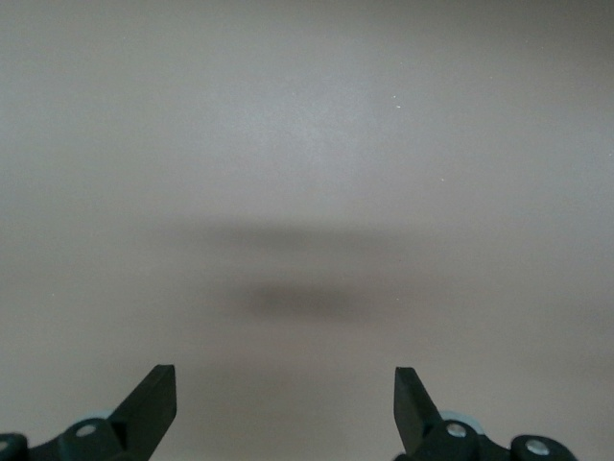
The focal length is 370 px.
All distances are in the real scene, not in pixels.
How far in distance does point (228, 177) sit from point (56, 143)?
209 mm

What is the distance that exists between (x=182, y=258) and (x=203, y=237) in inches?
1.51

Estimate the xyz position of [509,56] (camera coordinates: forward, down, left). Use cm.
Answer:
(43.1, -20.9, -23.4)

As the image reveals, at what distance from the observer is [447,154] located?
1.466 ft

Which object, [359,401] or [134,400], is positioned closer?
[134,400]

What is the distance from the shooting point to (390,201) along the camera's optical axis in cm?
45.7

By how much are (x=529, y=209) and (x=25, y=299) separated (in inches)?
25.36

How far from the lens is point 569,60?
433 mm

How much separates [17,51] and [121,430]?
0.51 meters

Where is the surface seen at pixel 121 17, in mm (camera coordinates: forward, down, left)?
(421, -248, 214)

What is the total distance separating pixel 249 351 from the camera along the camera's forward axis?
1.588 ft

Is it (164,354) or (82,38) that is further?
(164,354)

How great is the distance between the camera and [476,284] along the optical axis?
474 mm

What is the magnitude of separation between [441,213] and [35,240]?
0.51 m

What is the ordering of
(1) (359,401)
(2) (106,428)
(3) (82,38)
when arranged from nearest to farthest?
(2) (106,428) < (3) (82,38) < (1) (359,401)

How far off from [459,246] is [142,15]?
0.46m

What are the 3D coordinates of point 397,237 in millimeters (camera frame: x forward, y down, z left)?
(464, 3, -110)

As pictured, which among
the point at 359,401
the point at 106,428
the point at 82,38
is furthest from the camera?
the point at 359,401

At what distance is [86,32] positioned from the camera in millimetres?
423

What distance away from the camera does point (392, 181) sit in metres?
0.45

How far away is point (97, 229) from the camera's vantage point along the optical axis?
0.46m

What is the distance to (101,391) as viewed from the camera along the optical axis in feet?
1.62

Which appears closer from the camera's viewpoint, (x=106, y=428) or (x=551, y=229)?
(x=106, y=428)
